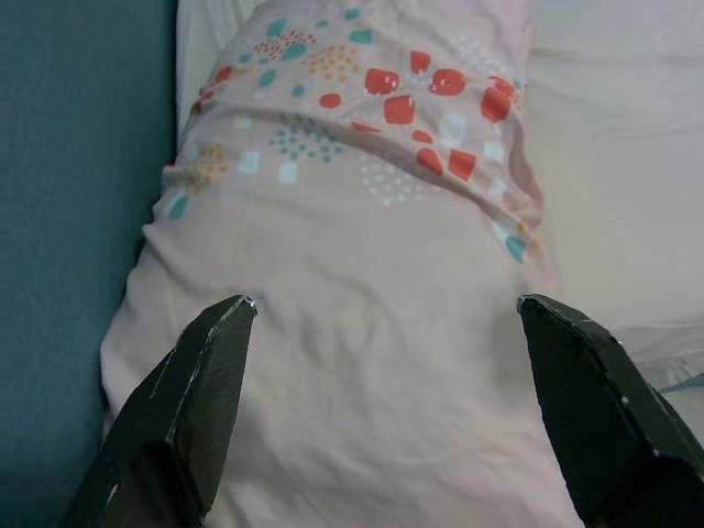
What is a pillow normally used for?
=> It is used to support the head while resting or sleeping.
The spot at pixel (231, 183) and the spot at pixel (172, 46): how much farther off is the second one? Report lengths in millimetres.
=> 305 millimeters
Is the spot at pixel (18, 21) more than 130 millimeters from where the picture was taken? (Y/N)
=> Y
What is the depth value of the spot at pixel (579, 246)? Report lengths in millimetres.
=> 438 millimeters
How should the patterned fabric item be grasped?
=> Pinch a fold of the soft fabric gently and lift slowly so it doesn't slip or snag.
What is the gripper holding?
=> Nothing, its jaws are open.
